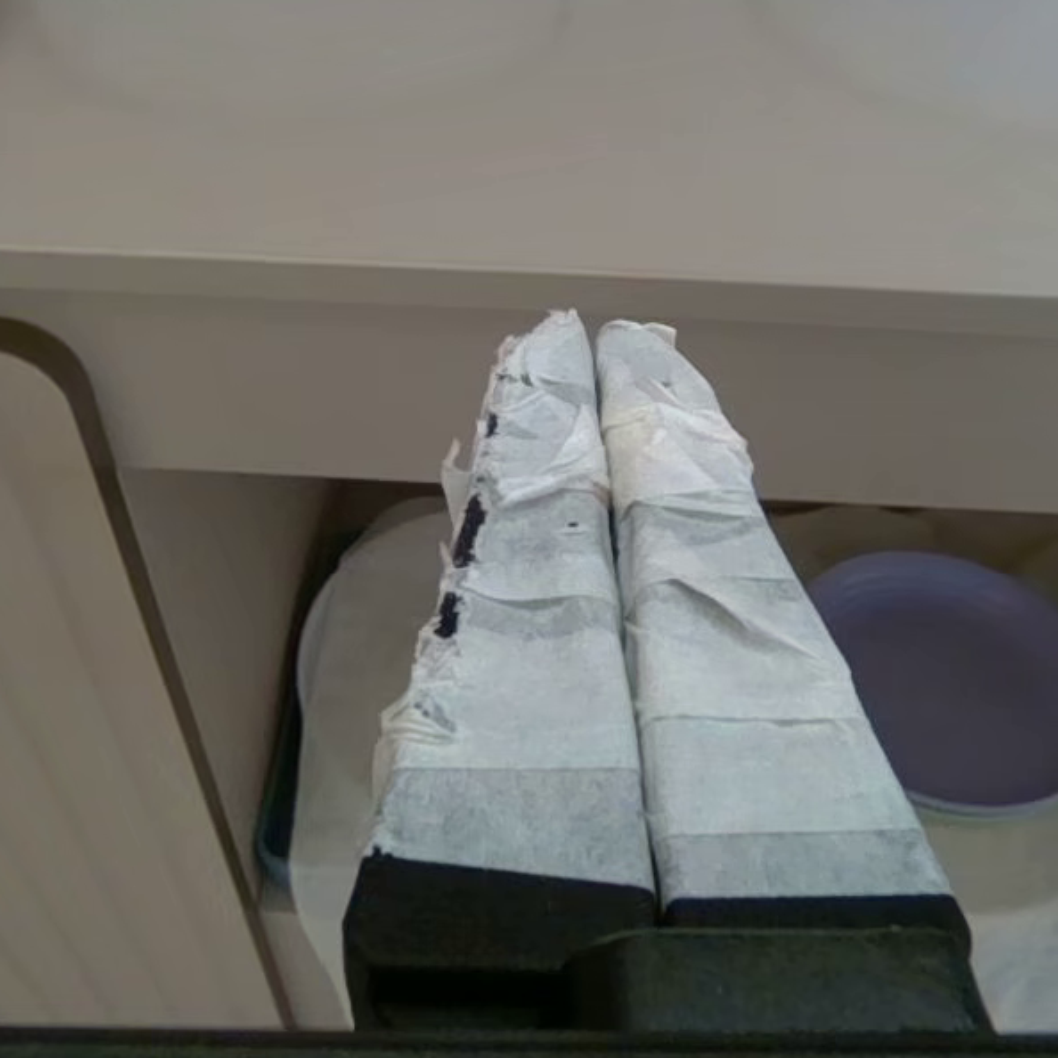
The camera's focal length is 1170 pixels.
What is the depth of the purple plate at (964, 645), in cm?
73.3
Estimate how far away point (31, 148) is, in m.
0.375
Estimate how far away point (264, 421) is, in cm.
39.4
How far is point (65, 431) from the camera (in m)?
0.382
